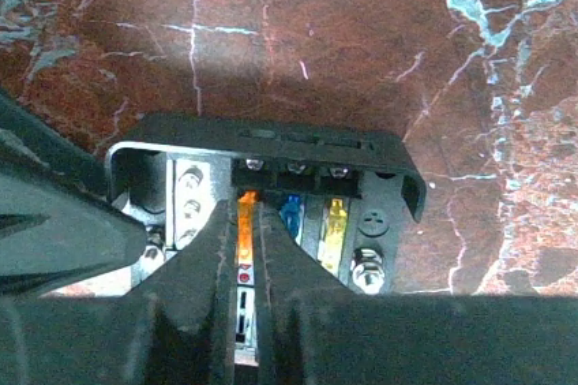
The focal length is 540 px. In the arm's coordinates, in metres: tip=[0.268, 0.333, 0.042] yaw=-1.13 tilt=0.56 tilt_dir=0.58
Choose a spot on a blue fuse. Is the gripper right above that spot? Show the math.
Blue fuse: at (292, 205)
Spot straight below the gripper: (231, 212)
Error right in the image ≈ 0.017 m
Error up in the image ≈ 0.001 m
Image right, in the arm's axes = (cos(yaw), sin(yaw)) = (cos(-1.13), sin(-1.13)) = (0.427, -0.904)
Image up, in the arm's axes = (-sin(yaw), cos(yaw)) = (0.904, 0.427)
Move = error right * image right + error up * image up = 0.017 * (0.427, -0.904) + 0.001 * (0.904, 0.427) = (0.008, -0.015) m
Goal = tip + move = (0.268, 0.333) + (0.008, -0.015) = (0.276, 0.318) m
Distance to move = sqrt(0.008^2 + (-0.015)^2) = 0.017 m
Lined up (within 0.02 m)? 0.017 < 0.02, so yes
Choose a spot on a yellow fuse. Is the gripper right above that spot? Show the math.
Yellow fuse: at (337, 217)
Spot straight below the gripper: (231, 212)
Error right in the image ≈ 0.030 m
Error up in the image ≈ -0.002 m
Image right, in the arm's axes = (cos(yaw), sin(yaw)) = (cos(-1.13), sin(-1.13)) = (0.427, -0.904)
Image up, in the arm's axes = (-sin(yaw), cos(yaw)) = (0.904, 0.427)
Move = error right * image right + error up * image up = 0.030 * (0.427, -0.904) + (-0.002) * (0.904, 0.427) = (0.011, -0.028) m
Goal = tip + move = (0.268, 0.333) + (0.011, -0.028) = (0.279, 0.305) m
Distance to move = sqrt(0.011^2 + (-0.028)^2) = 0.030 m
Lined up (within 0.02 m)? 0.030 >= 0.02, so no
